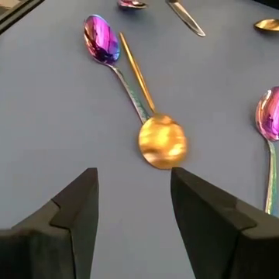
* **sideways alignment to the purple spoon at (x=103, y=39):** 2 cm to the left.
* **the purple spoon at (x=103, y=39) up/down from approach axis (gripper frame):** 6 cm up.
